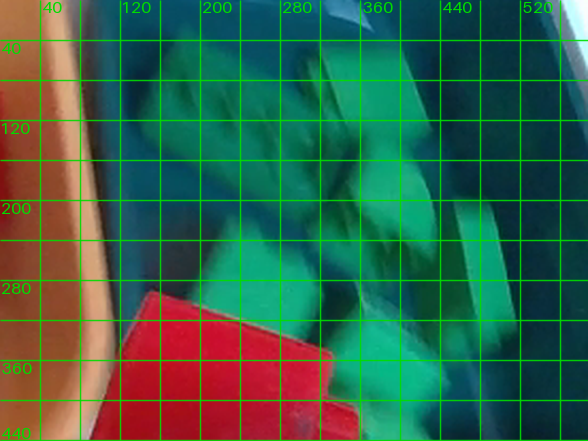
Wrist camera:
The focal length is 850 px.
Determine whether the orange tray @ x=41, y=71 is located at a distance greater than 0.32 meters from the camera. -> No
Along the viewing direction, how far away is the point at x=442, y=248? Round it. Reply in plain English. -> 0.29 meters or so.
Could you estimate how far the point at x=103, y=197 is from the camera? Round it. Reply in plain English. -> Its depth is about 0.21 meters.
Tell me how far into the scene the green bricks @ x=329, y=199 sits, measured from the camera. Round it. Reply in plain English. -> About 0.29 meters from the camera.
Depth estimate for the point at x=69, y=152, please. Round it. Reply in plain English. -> Its depth is about 0.20 meters.
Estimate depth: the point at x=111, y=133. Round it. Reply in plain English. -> The point at x=111, y=133 sits about 0.21 meters away.
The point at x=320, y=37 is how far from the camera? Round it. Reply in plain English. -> It's about 0.35 meters away.
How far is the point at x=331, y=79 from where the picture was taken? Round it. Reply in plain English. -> The depth is 0.32 meters.
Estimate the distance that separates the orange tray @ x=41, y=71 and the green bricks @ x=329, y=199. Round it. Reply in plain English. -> About 0.11 meters, straight-line.
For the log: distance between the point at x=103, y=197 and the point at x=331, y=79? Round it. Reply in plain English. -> Close to 0.14 meters.
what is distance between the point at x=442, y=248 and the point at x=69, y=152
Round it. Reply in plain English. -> Approximately 0.14 meters.
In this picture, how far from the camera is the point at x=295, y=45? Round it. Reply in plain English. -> Looks like 0.34 meters.
